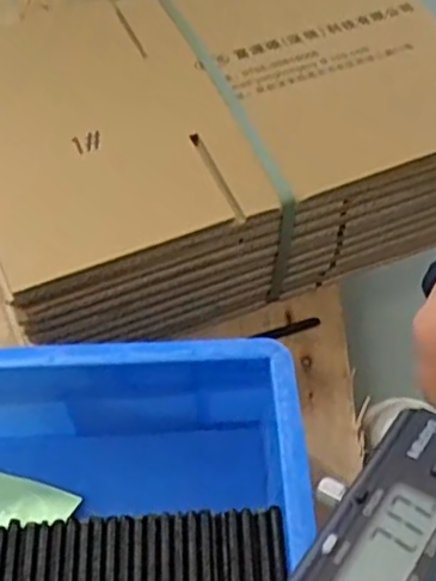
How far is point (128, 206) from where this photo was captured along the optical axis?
639mm

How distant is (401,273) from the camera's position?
0.799 meters

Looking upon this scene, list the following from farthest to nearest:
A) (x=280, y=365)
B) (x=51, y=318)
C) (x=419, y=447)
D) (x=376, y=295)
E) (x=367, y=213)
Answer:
(x=376, y=295) > (x=367, y=213) > (x=51, y=318) > (x=280, y=365) > (x=419, y=447)

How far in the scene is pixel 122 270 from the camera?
530mm

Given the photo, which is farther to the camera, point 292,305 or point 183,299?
point 292,305

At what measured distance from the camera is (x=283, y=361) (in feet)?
1.603

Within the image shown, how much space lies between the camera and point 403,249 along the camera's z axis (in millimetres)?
669

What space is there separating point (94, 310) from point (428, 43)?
360 millimetres

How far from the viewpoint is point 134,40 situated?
0.651m

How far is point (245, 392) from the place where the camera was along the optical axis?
0.527 meters

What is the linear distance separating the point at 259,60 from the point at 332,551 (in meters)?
0.553

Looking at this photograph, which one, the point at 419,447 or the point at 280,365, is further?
the point at 280,365

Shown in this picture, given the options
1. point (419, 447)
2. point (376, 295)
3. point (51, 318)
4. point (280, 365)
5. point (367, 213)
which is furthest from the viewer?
point (376, 295)

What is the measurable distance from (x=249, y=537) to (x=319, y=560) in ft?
1.020

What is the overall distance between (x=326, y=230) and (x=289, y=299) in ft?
0.272

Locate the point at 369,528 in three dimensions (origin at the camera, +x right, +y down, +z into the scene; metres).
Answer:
(0.031, 0.049, 0.148)

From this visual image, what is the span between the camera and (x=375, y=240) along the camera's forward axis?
0.638 meters

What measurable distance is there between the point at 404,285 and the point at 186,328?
292mm

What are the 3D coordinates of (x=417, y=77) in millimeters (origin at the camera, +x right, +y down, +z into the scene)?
(171, -182, 652)

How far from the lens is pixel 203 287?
0.586 meters

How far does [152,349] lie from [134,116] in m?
0.218

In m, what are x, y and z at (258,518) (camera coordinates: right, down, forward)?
(0.025, 0.138, 0.444)

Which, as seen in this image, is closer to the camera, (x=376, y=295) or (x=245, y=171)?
(x=245, y=171)
